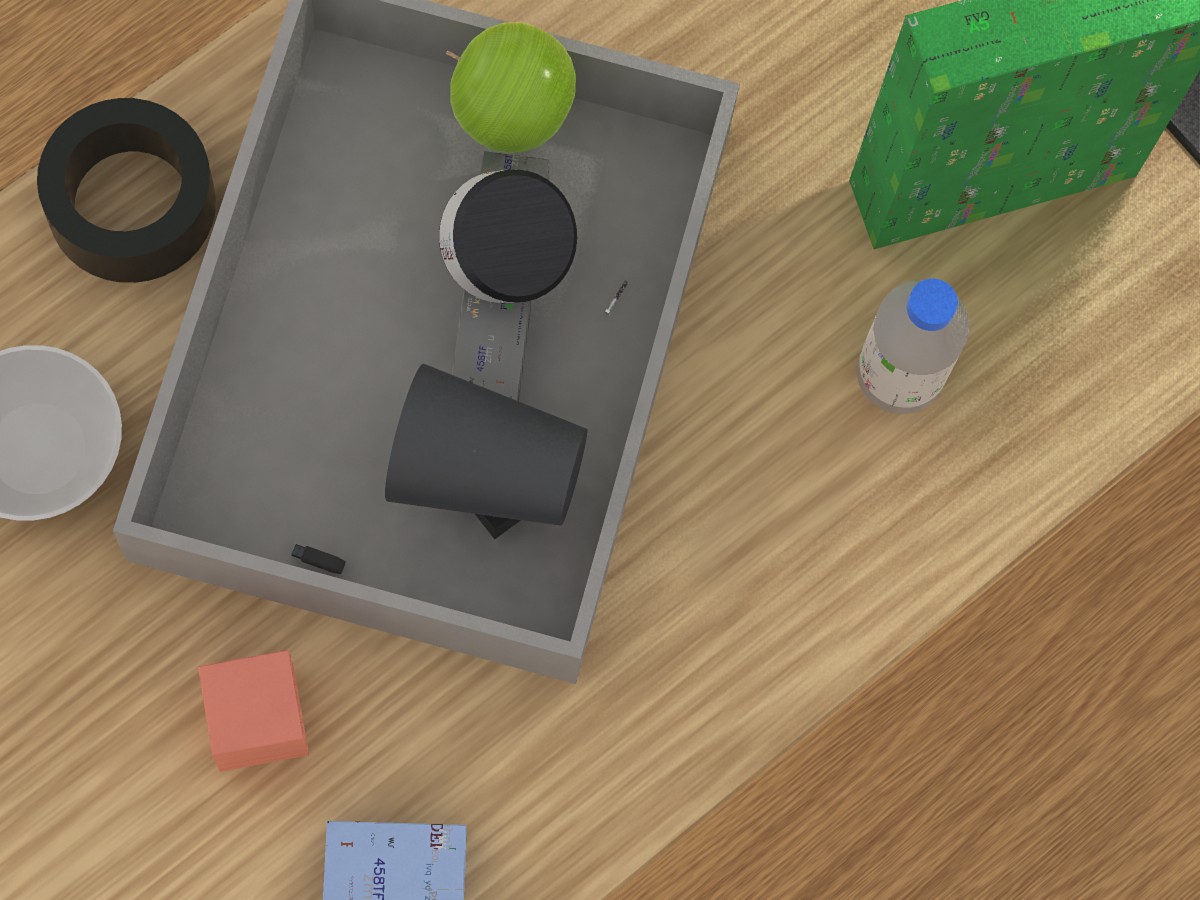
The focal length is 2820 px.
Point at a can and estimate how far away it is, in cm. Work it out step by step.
Pixel: (508, 236)
Opposite edges: (439, 236), (576, 236)
Span in the image = 576 - 439 = 137 px
Physical span ≈ 8.8 cm
Depth = focal length * physical span / span in the image = 2820 * 8.8 / 137 = 181.1 cm
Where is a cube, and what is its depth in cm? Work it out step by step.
Pixel: (253, 710)
Opposite edges: (243, 658), (262, 763)
Span in the image = sqrt((262 - 243)^2 + (763 - 658)^2) = 107 px
Physical span ≈ 6.9 cm
Depth = focal length * physical span / span in the image = 2820 * 6.9 / 107 = 181.9 cm
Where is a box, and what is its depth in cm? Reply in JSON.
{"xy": [1018, 107], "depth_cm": 172.3}
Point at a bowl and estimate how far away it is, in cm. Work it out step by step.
Pixel: (53, 431)
Opposite edges: (60, 349), (60, 513)
Span in the image = 513 - 349 = 164 px
Physical span ≈ 10.6 cm
Depth = focal length * physical span / span in the image = 2820 * 10.6 / 164 = 182.3 cm
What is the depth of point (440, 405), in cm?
173.8
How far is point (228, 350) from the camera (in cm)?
186.0
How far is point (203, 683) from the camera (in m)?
1.741
